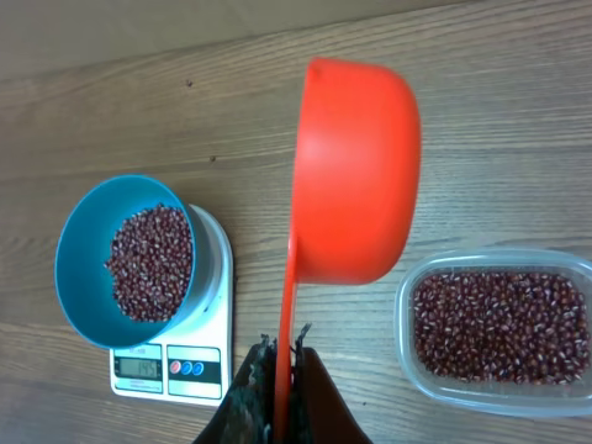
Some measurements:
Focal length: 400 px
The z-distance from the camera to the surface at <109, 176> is 53.4 cm.
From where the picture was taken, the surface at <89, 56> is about 55.0 cm away.
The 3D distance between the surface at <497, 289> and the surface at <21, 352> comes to 58.7 cm.
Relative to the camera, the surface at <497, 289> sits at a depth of 34.6 cm.
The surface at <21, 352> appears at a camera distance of 53.3 cm.
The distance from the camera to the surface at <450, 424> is 36.5 cm.
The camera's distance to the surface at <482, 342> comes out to 34.1 cm.
